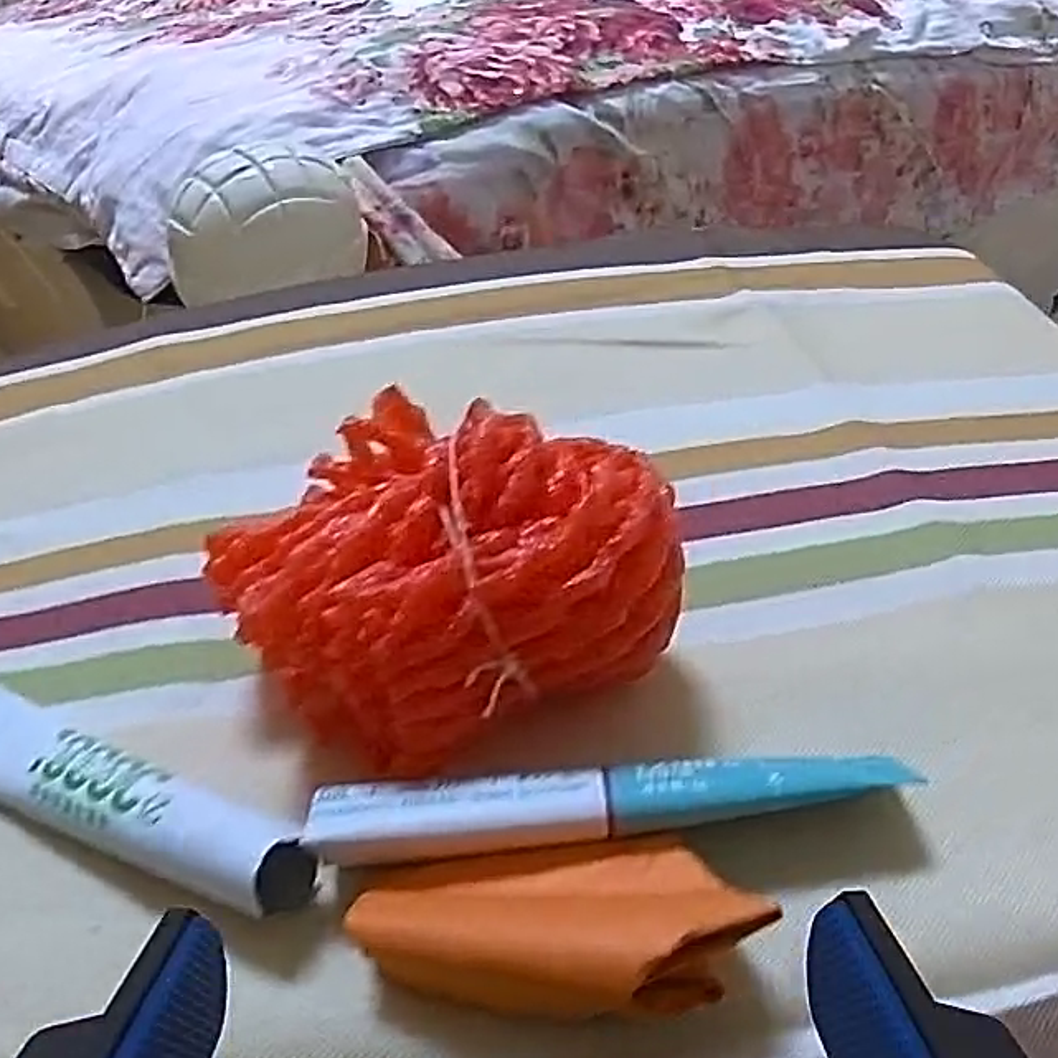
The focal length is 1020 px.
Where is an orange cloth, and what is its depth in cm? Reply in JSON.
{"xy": [568, 931], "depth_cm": 12.6}
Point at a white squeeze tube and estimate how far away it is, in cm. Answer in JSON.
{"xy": [9, 753], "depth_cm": 17.7}
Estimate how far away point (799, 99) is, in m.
0.618
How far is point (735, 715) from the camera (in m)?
0.176
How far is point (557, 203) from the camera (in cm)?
54.1
